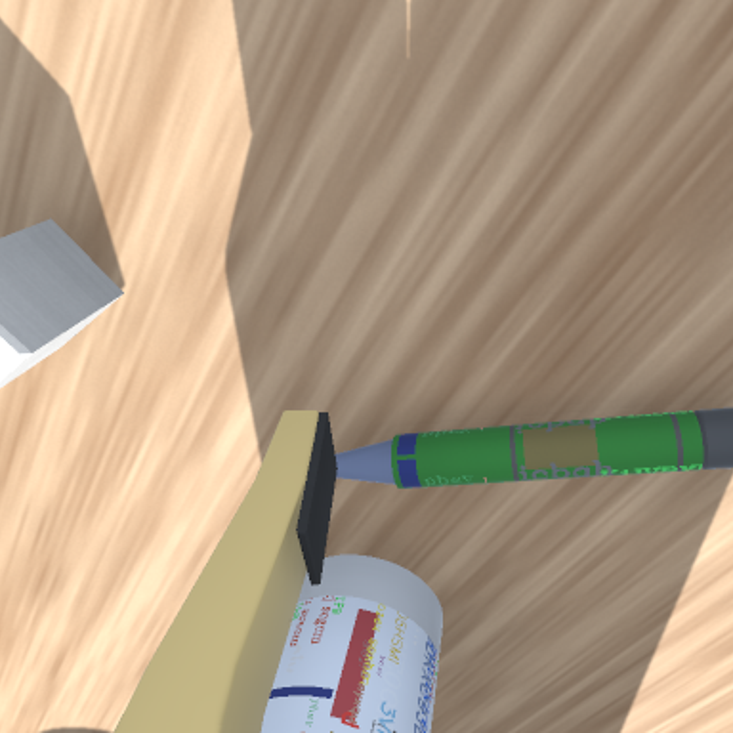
Can you tell how far the marker @ (558, 449) is from the camera, in m? Digits only.
0.132
How much lateral travel brings the tool tip in line with the block @ (16, 308), in m? Digits only. Count right as positive.
-0.110
Looking at the image, how far left or right of the fingertips is pixel (697, 201), in m? Digits only. Count right as positive.
0.024
Advance the TCP 0.0097 m along its approach direction: would it remain short of pixel (697, 201)? Return a boolean.
True
